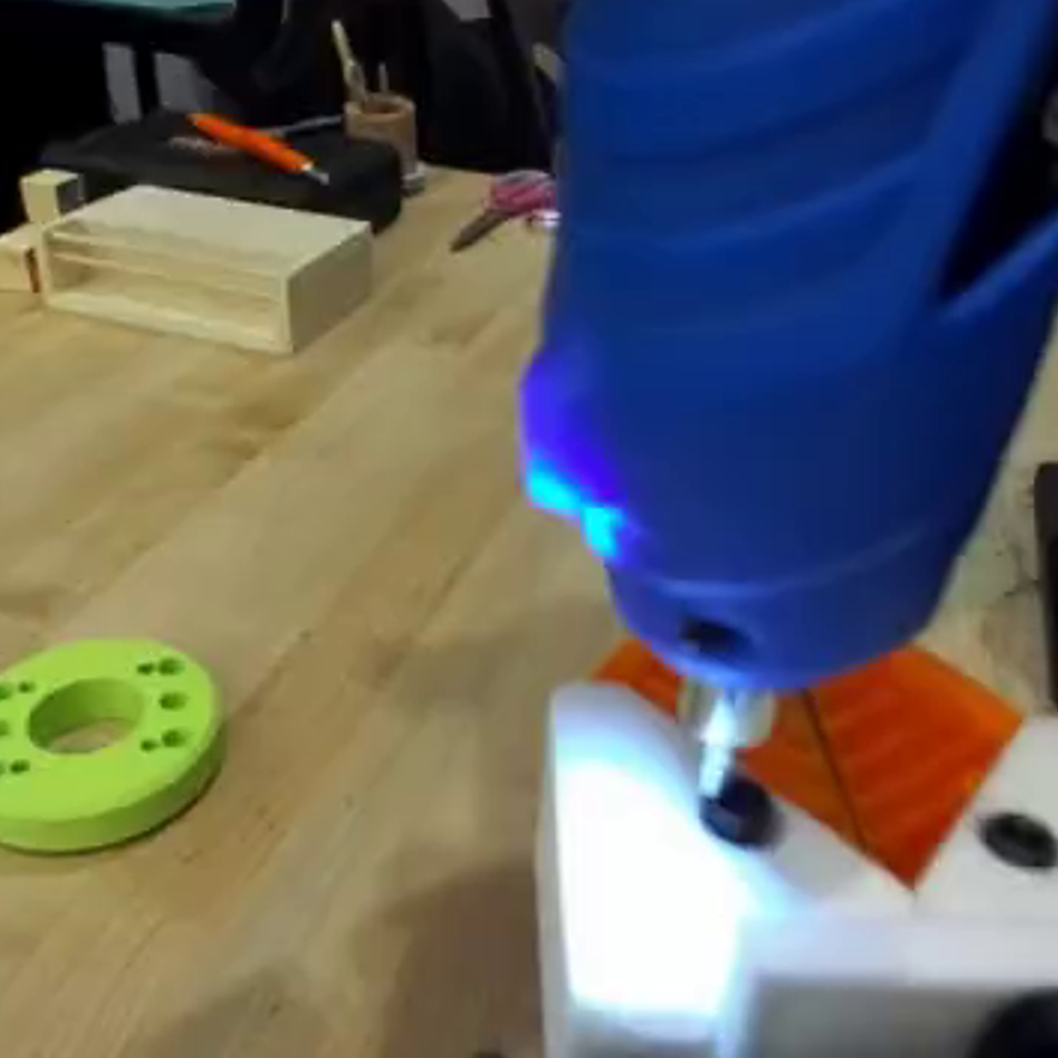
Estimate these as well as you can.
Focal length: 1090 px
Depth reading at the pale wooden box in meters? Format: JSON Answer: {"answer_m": 0.658}
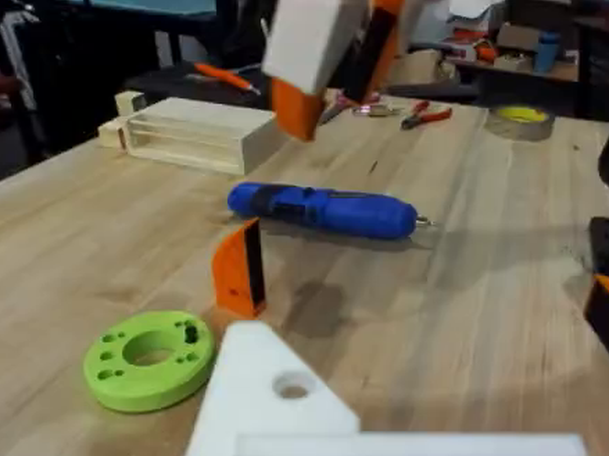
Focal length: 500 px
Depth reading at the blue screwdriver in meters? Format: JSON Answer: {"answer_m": 0.512}
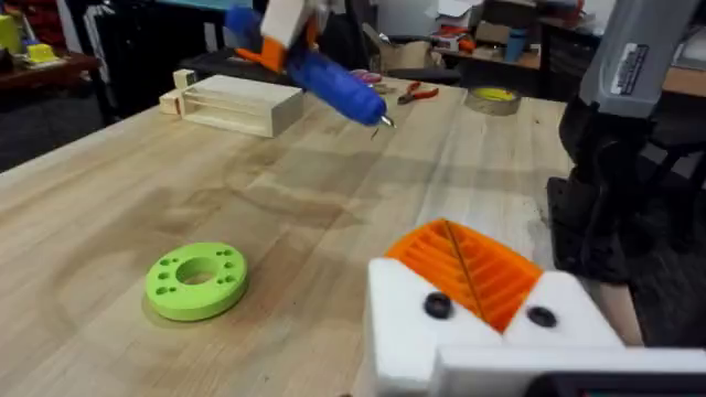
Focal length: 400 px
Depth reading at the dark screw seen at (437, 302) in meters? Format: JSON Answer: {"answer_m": 0.116}
